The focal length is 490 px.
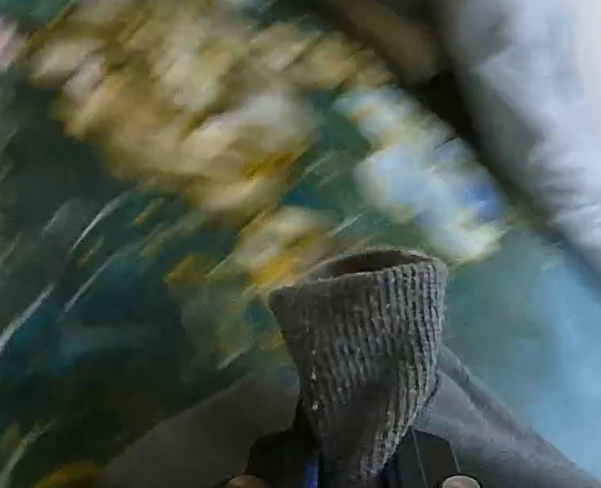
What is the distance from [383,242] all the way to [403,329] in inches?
9.17

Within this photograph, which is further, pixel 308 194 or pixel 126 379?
pixel 308 194

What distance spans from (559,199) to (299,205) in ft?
1.21

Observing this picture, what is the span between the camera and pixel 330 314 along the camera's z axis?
0.09m

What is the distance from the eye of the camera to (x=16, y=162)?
186 millimetres

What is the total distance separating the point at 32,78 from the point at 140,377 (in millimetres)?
169

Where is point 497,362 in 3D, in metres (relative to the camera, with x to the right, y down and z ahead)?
(0.136, 0.082, 0.310)

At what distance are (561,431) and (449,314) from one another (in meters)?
0.13

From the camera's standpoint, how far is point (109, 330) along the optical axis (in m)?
0.17

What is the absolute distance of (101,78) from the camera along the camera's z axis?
0.833 ft

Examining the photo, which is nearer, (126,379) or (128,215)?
(126,379)

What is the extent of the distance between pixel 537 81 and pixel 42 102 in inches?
18.95

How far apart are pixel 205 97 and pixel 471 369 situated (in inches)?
9.60

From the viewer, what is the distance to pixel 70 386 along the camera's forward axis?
148 millimetres

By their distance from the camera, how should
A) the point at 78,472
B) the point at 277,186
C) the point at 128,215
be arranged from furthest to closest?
the point at 277,186 → the point at 128,215 → the point at 78,472

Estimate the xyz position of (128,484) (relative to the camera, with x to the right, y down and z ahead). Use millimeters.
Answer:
(-54, 73, 130)

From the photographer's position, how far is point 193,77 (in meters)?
0.31

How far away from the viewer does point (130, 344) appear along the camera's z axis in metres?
0.17

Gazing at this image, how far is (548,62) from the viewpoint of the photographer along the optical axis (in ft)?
1.57

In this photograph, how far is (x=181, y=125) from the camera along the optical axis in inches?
10.67

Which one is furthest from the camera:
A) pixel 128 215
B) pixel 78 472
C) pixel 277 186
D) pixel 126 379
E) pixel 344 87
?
pixel 344 87

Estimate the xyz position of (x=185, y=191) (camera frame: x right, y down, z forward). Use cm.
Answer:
(-5.9, -2.7, 24.2)

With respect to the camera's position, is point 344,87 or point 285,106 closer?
point 285,106
